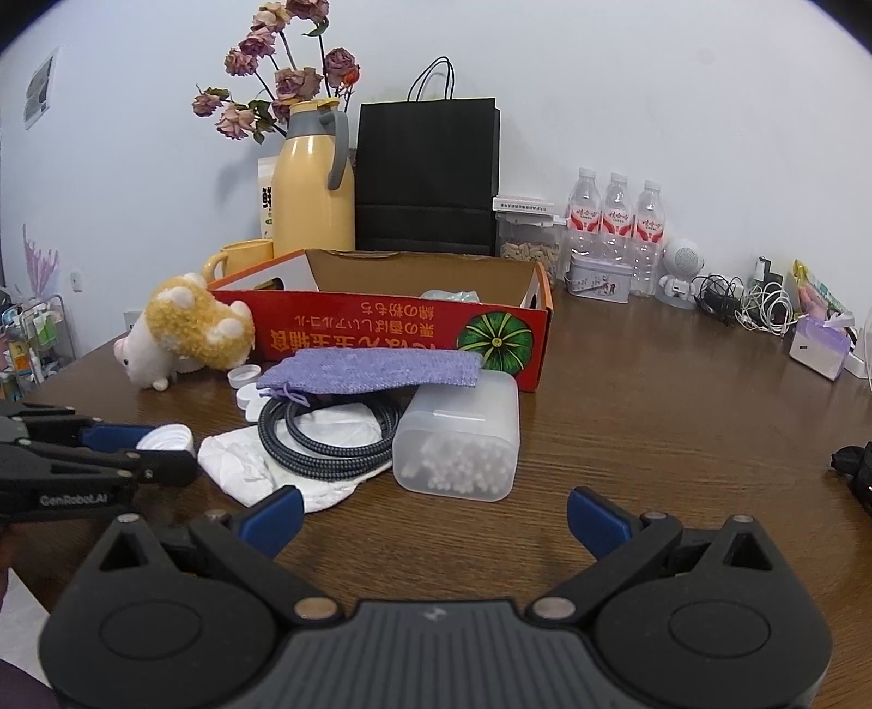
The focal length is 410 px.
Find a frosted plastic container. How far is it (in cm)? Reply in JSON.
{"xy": [458, 437], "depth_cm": 19.7}
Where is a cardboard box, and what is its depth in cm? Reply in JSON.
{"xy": [307, 299], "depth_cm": 31.8}
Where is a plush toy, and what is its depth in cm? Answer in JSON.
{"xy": [183, 321], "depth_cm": 27.1}
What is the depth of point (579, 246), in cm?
67.1
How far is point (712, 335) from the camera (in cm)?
51.2
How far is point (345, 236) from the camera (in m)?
0.61
